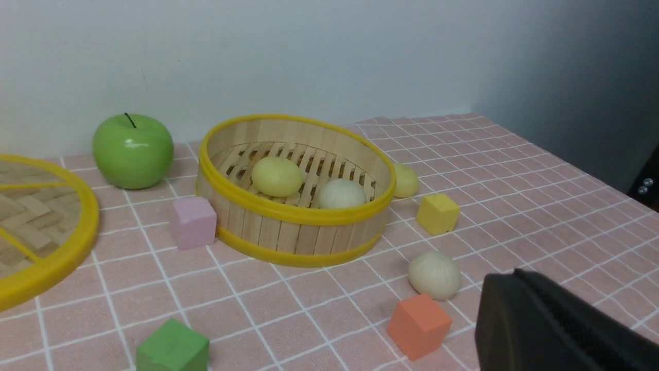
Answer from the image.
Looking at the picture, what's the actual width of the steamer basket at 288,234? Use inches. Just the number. 7.9
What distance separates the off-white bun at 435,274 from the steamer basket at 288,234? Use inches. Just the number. 5.7
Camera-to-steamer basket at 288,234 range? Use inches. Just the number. 17.2
